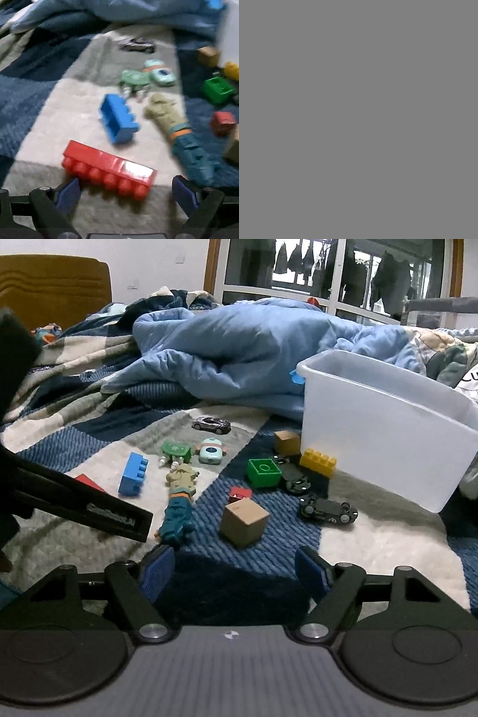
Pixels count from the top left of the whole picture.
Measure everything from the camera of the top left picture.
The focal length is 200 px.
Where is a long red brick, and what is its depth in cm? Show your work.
Location: (110, 171)
Endpoints: (63, 155), (151, 187)
Size in the image = √((151 − 63)² + (187 − 155)²) = 94 px
Real size ≈ 7.3 cm
Distance from the camera = focal length × real size / size in the image = 200 × 7.3 / 94 = 15.5 cm
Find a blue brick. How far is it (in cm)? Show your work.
Location: (119, 119)
Endpoints: (108, 93), (128, 143)
Size in the image = √((128 − 108)² + (143 − 93)²) = 54 px
Real size ≈ 5.3 cm
Distance from the camera = focal length × real size / size in the image = 200 × 5.3 / 54 = 19.6 cm
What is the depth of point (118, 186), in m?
0.14
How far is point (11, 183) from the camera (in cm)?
15.5
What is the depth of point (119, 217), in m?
0.14
